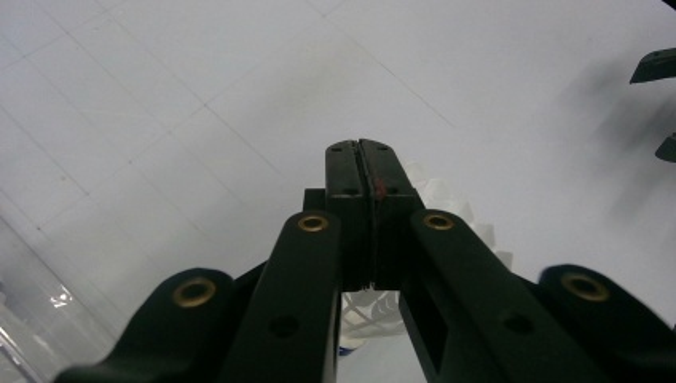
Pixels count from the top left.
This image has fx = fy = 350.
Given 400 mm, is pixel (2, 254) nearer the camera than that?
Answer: yes
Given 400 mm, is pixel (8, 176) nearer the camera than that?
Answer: yes
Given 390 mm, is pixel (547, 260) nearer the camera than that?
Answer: yes
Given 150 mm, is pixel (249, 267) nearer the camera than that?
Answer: no
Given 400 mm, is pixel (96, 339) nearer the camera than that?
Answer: yes
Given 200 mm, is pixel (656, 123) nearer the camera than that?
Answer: no
